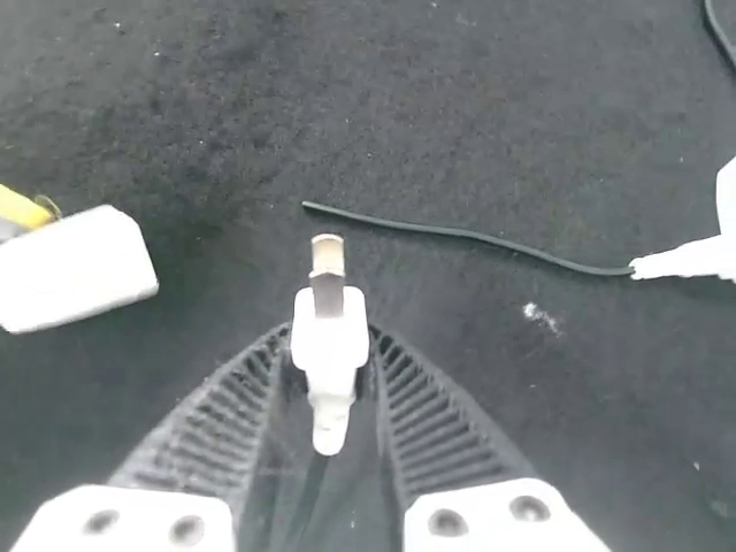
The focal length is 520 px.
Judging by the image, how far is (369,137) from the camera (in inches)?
8.38

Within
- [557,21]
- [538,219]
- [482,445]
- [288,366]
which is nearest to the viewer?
[482,445]

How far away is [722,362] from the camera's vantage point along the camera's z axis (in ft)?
0.629

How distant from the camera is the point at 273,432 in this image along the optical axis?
9.6 centimetres

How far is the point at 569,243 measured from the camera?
0.202 m

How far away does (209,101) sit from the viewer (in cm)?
21.5

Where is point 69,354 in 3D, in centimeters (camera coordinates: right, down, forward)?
(-10.5, 3.1, 18.8)

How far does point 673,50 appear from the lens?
0.744 ft

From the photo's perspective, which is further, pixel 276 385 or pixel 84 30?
pixel 84 30

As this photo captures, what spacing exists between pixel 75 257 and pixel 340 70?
12.6 centimetres

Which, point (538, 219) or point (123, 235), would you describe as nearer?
point (123, 235)

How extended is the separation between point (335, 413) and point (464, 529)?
2.04 inches

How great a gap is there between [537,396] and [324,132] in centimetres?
13.0

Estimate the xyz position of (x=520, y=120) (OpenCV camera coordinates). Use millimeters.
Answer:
(65, -61, 216)

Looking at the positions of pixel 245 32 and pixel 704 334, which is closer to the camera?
pixel 704 334

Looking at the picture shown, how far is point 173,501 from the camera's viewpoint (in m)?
0.075

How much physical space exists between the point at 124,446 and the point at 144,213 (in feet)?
0.281

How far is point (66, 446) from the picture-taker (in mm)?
180

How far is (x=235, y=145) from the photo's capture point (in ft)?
0.691

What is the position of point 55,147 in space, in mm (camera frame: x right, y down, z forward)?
(-121, -48, 207)

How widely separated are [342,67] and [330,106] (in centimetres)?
1.9

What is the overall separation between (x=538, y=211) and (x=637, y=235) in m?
0.039

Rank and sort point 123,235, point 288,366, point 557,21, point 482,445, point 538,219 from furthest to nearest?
point 557,21
point 538,219
point 123,235
point 288,366
point 482,445
